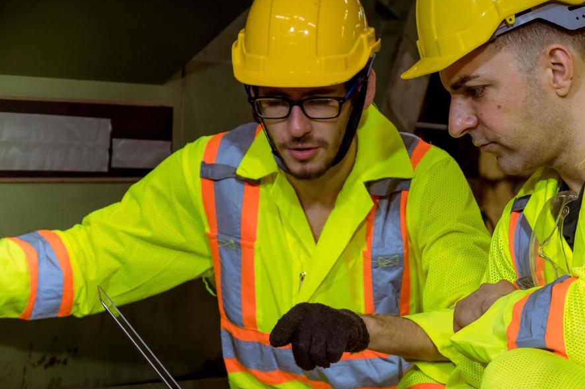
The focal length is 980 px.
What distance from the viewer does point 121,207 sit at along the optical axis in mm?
2403

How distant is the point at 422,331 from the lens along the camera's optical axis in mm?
2002

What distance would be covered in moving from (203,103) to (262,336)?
769 millimetres

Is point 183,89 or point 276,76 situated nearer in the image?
point 276,76

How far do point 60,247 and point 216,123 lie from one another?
657 millimetres

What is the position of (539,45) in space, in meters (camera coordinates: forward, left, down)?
(1.81, -0.46, -0.28)

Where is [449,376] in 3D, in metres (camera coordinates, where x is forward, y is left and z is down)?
(2.03, -0.33, 0.38)

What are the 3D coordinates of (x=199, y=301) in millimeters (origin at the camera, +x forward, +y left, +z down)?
(2809, 265, 306)

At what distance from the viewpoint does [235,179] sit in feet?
7.64

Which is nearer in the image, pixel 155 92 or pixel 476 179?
pixel 155 92

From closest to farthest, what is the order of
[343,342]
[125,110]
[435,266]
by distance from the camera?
1. [343,342]
2. [435,266]
3. [125,110]

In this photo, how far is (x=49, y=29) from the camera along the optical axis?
2371 millimetres

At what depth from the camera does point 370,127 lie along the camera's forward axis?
7.71ft

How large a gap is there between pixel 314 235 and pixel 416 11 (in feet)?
2.02

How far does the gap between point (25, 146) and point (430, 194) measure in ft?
3.29

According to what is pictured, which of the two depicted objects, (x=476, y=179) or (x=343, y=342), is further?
(x=476, y=179)

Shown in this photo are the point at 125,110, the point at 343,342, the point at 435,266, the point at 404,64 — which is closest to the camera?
the point at 343,342

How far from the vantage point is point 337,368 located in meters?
2.21

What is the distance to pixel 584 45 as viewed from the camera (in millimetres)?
1819

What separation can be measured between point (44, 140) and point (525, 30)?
126 centimetres

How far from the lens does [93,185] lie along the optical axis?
260cm

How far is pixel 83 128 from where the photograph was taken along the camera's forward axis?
8.36 feet

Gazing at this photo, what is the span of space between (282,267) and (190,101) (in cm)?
66
